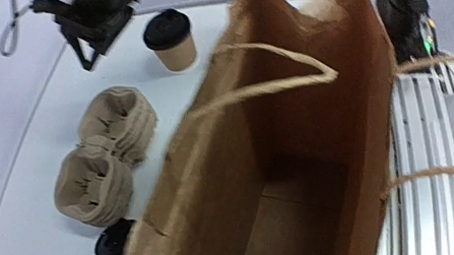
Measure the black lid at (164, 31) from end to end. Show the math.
Physical size ≈ 8.5 cm
Edge pixels: (145, 44), (187, 16)
Size in the image = sqrt((187 - 145)^2 + (44 - 16)^2) = 50 px
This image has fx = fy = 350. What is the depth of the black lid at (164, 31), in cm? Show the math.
Distance from the camera = focal length * physical size / size in the image = 350 * 8.5 / 50 = 59.5 cm
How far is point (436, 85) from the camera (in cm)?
46.9
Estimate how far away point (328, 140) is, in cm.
42.6
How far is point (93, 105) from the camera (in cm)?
53.4
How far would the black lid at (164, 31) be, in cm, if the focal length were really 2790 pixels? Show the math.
Distance from the camera = focal length * physical size / size in the image = 2790 * 8.5 / 50 = 474.3 cm
